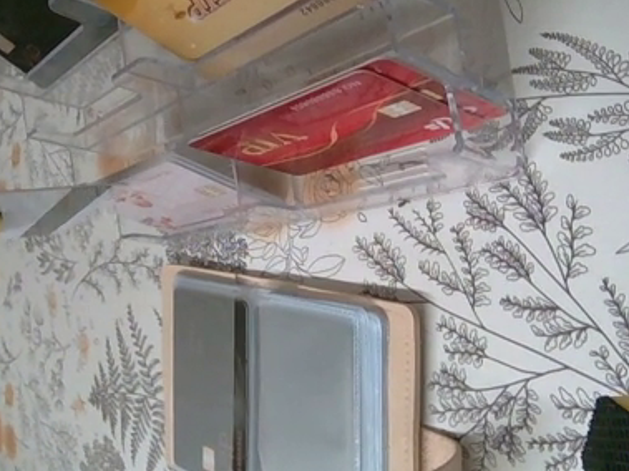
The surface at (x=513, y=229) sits 7.8 inches from the camera.
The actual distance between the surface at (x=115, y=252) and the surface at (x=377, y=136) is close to 8.9 inches.
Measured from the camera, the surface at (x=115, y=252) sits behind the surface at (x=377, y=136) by 6.8 inches.
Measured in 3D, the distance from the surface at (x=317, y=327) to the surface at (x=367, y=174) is 2.4 inches.
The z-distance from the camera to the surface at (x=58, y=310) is 17.9 inches.
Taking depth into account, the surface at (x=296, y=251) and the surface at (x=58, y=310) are 10.2 inches apart.
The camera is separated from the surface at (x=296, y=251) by 10.5 inches.
